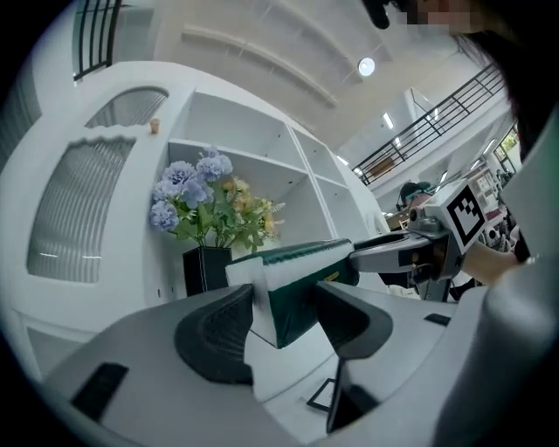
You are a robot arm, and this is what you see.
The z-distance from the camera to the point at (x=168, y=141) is 19.0 cm.
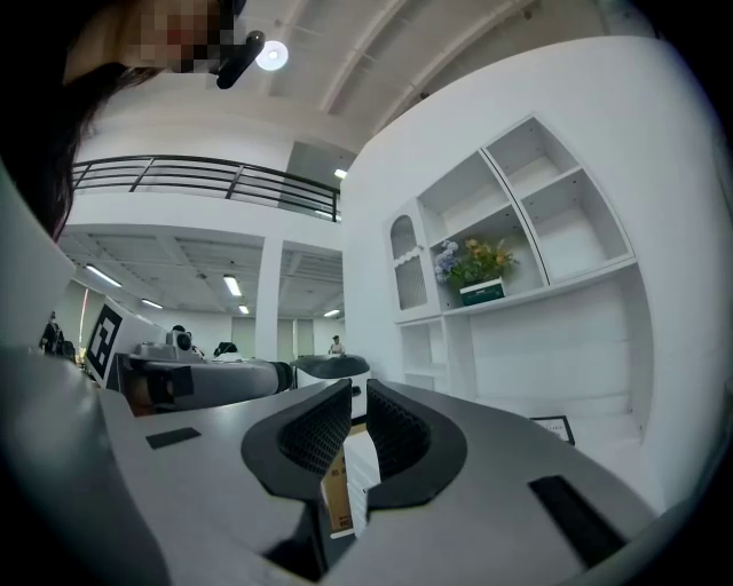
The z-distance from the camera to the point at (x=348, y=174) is 249.6 cm.
